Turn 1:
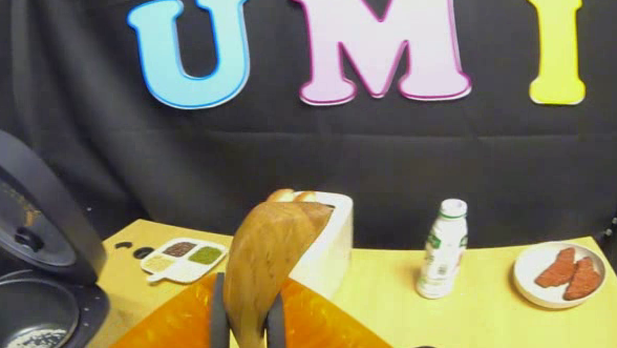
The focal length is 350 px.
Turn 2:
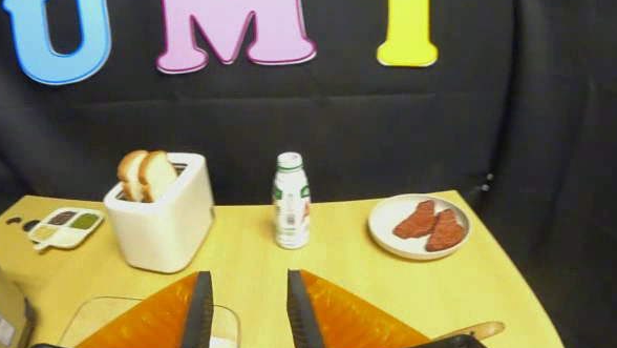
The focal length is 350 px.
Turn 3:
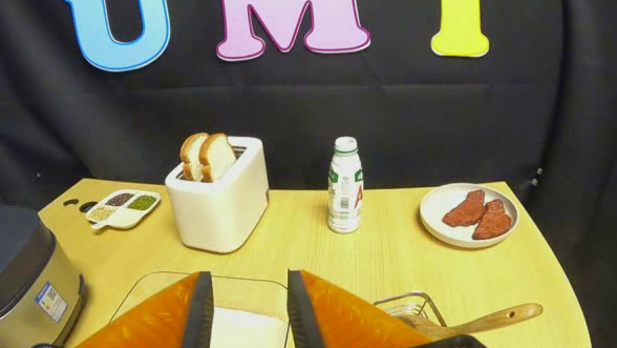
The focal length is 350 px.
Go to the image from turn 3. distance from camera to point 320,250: 61.1 centimeters.
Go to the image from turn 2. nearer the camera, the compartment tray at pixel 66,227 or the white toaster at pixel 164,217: The white toaster.
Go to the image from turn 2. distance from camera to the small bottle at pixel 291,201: 58.6 centimeters.
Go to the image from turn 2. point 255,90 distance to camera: 74.9 centimeters.
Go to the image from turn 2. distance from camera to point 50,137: 67.9 centimeters.
